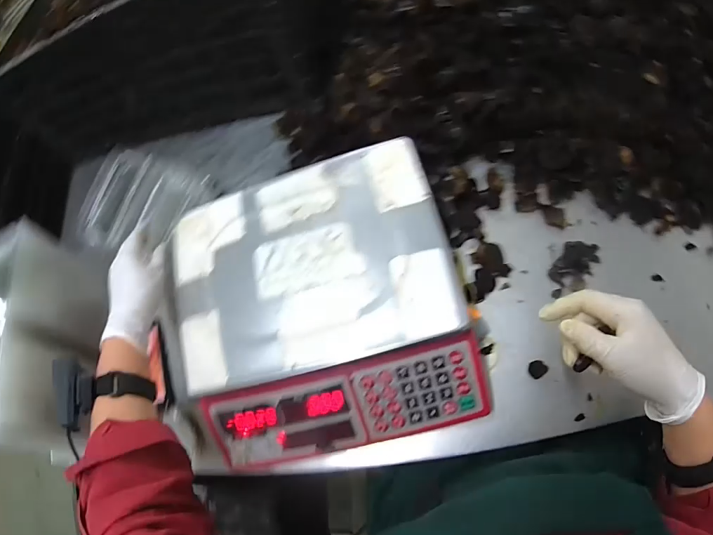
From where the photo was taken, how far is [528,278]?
487mm

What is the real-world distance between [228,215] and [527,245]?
0.36m

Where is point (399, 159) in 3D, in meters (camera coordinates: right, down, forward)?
(0.046, -0.115, 0.449)

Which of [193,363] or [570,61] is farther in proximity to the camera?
[570,61]

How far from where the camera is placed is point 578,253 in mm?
478

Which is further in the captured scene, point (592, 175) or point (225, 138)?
point (225, 138)

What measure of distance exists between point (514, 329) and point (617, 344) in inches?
7.39

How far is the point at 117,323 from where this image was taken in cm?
39.6

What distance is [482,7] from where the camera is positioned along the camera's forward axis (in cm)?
48.6

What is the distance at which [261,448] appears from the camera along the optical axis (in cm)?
43.8

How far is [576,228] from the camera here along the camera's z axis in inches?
19.44

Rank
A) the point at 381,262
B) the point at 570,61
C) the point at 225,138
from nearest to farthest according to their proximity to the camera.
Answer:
the point at 381,262, the point at 570,61, the point at 225,138

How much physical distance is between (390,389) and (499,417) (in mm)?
138

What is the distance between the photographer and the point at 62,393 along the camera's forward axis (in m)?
0.33

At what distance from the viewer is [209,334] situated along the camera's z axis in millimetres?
428

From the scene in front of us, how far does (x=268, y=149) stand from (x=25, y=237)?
0.37 metres

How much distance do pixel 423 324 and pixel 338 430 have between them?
0.484ft

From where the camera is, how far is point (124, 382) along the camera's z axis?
0.35 m

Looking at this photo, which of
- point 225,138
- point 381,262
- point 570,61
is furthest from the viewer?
point 225,138

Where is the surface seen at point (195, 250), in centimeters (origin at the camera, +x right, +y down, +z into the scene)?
(-18.3, -2.0, 47.0)

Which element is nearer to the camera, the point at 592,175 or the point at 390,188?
the point at 390,188

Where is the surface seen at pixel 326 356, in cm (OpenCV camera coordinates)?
(-2.8, 8.2, 39.1)

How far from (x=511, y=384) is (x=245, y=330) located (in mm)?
295
